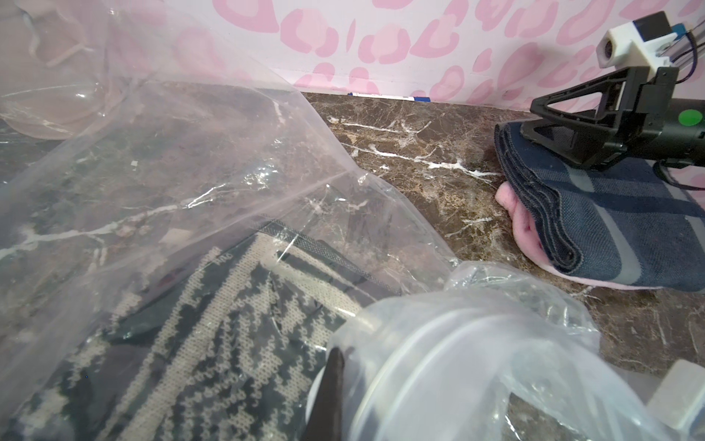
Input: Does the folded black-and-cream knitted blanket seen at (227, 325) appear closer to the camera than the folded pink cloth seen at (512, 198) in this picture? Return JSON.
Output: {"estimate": true}
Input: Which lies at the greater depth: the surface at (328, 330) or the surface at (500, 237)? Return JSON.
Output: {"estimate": "surface at (500, 237)"}
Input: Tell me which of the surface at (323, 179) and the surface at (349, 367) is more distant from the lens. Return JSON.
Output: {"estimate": "surface at (323, 179)"}
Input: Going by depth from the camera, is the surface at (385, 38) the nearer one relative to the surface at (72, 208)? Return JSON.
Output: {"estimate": false}
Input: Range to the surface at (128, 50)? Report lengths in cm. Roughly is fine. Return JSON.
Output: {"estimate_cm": 28}
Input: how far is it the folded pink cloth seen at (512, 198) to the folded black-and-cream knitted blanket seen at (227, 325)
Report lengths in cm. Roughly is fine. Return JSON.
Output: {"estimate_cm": 35}
